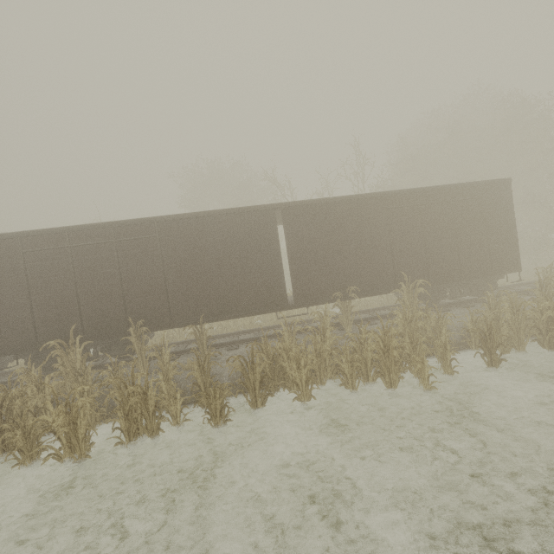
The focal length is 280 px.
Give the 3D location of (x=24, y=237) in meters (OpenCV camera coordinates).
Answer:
(-7.71, -1.20, 8.46)

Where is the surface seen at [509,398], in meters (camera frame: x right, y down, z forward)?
(5.13, 2.69, 6.12)

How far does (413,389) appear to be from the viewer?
7168 mm

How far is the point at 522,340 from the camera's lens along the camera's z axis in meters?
7.86

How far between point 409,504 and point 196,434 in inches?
184

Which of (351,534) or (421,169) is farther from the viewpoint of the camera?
(421,169)

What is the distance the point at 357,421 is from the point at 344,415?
377 mm

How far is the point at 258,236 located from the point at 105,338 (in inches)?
232

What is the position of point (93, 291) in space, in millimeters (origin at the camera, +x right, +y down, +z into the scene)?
(-5800, 450, 8734)

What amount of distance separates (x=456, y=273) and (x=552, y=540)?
8675 millimetres

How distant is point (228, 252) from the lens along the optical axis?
30.5 ft

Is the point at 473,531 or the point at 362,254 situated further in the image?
the point at 362,254

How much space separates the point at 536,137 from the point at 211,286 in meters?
27.6

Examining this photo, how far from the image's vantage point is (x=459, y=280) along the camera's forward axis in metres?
10.5

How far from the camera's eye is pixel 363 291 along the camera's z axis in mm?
9977

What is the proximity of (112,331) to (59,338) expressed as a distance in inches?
61.5

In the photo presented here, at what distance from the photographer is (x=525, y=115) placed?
21.4 m

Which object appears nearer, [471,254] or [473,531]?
[473,531]

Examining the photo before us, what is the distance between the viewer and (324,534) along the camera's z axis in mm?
3760

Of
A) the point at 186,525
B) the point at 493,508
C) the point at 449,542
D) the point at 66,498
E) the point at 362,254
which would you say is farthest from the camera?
the point at 362,254

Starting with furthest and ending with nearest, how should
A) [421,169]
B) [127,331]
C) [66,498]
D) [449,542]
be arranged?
[421,169] > [127,331] > [66,498] > [449,542]

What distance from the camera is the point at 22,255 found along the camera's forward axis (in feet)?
27.6

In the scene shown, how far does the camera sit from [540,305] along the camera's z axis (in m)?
7.32
